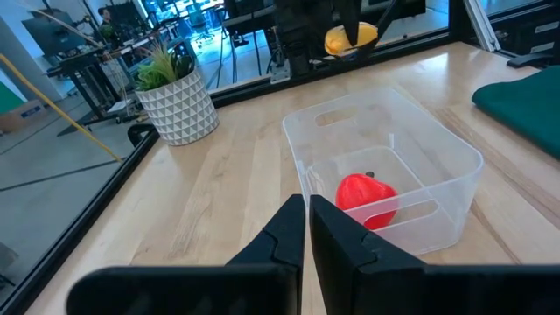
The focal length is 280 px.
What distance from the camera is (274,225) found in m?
0.08

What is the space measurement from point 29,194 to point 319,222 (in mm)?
3426

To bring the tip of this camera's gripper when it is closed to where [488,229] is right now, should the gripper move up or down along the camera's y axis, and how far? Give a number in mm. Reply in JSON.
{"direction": "down", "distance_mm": 40}

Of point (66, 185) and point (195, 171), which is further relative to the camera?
point (66, 185)

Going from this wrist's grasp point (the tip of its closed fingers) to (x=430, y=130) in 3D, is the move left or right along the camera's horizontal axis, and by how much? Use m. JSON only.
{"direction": "right", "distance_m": 0.127}

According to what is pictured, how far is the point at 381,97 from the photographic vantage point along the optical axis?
1.125ft

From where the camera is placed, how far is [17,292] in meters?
0.32

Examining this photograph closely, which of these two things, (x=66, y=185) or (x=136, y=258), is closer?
(x=136, y=258)

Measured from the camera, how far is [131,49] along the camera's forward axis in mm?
3472

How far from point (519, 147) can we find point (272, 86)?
0.49 meters

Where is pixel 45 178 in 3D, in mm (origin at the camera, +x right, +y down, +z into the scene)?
(-2378, 178, 2809)

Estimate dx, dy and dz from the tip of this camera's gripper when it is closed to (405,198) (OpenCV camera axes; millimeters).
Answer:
(75, 7, 85)

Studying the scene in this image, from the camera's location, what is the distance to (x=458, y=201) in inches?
8.02

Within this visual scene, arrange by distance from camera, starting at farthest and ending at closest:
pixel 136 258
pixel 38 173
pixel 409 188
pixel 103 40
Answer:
1. pixel 103 40
2. pixel 38 173
3. pixel 136 258
4. pixel 409 188

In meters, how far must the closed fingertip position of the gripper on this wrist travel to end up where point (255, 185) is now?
0.28

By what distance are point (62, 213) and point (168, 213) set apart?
2309mm

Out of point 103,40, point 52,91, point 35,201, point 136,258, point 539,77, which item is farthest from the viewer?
point 52,91

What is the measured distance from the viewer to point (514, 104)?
1.135 feet

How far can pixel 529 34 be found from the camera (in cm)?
60.3

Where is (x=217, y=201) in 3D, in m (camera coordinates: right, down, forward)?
(-0.088, 0.056, 0.384)

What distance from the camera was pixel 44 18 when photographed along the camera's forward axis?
10.143 ft

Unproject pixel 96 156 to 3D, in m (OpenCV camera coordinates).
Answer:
(-1.929, -0.042, 2.921)

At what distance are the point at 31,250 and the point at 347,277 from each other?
2486 mm

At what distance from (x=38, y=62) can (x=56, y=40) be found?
0.72 m

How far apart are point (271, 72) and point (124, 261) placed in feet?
1.84

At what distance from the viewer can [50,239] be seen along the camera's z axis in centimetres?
188.3
